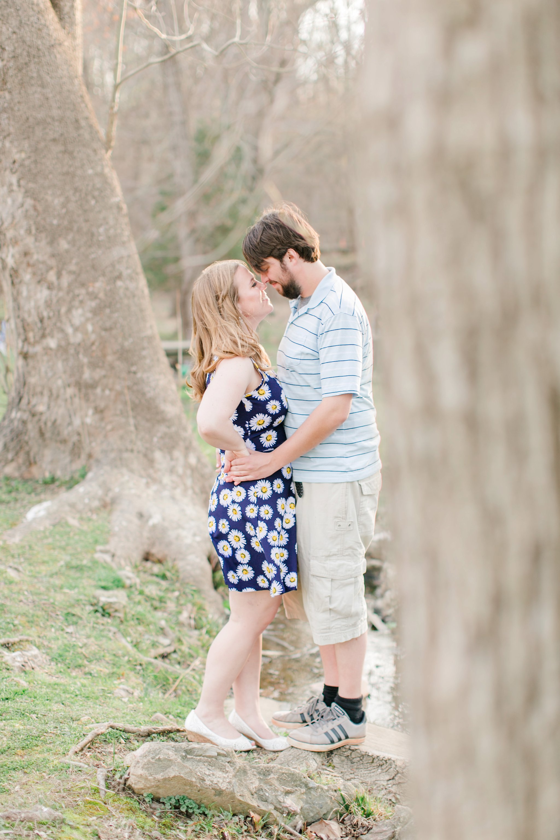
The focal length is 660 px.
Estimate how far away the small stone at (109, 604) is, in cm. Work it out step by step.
Opposite edges: (94, 596), (127, 596)
Actual span: about 19.2 cm
Apparent span = 127 - 94 = 33 px
Distance = focal length * actual span / apparent span = 660 * 19.2 / 33 = 384.0 cm
